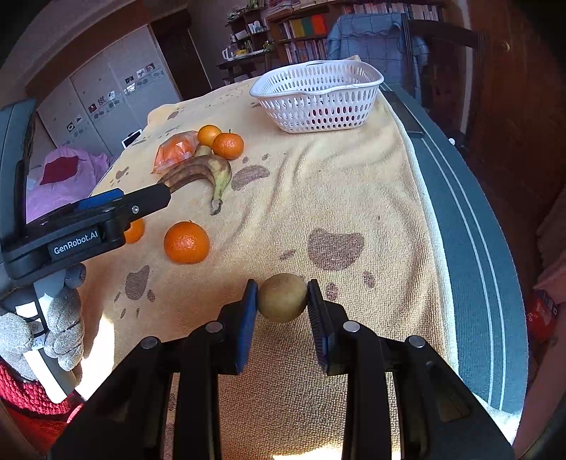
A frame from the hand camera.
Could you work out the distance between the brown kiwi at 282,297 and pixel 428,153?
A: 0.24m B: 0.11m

A

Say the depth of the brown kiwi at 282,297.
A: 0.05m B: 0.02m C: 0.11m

C

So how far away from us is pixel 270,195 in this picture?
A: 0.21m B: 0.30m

A

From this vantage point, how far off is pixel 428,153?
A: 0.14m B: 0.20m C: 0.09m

B

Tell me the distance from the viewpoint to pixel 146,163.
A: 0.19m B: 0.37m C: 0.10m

B

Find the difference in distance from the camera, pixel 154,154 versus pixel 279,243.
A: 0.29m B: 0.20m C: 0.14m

B

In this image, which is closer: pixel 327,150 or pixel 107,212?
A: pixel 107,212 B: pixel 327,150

A

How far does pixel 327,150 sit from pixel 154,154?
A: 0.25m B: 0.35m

B

